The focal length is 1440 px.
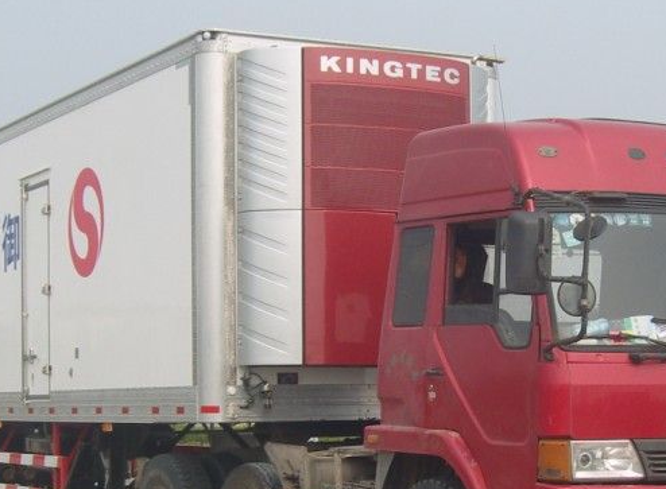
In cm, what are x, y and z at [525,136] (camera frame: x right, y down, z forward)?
(102, -57, 760)

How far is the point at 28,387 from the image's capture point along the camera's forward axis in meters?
12.9

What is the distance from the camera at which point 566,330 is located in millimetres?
7068

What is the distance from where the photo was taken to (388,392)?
8336 millimetres

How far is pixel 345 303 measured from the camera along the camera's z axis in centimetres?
974

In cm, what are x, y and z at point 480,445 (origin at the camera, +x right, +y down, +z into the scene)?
(77, 105, 748)

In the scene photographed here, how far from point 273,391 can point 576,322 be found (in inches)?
126

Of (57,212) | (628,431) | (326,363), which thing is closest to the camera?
(628,431)

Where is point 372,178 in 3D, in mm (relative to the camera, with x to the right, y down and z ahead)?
(275, -455, 9928)

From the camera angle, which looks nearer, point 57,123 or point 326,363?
point 326,363

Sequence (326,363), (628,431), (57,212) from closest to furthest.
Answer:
(628,431), (326,363), (57,212)

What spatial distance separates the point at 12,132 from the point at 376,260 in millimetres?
4889

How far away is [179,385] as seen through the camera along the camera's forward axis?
1008cm

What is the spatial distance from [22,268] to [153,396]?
10.0ft

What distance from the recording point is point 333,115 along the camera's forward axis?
9.87 meters

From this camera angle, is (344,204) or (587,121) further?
(344,204)

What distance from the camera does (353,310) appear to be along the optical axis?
9.75m

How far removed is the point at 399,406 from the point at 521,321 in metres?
1.23

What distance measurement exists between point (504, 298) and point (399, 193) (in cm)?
234

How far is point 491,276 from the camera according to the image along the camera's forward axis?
7663 mm

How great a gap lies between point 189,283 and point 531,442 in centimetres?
360

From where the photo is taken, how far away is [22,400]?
13.0 meters
